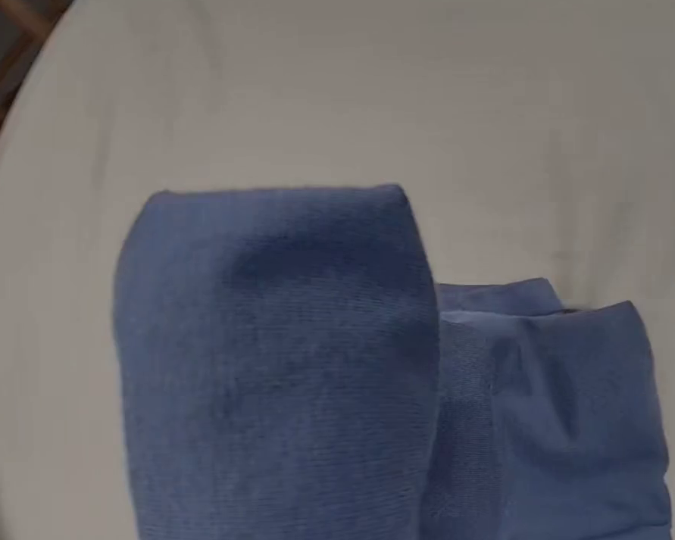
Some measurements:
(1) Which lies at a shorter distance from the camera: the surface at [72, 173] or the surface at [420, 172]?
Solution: Looks like the surface at [420, 172].
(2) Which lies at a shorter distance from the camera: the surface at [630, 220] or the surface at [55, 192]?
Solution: Looks like the surface at [630, 220].
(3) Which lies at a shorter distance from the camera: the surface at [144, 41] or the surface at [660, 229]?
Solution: Looks like the surface at [660, 229].
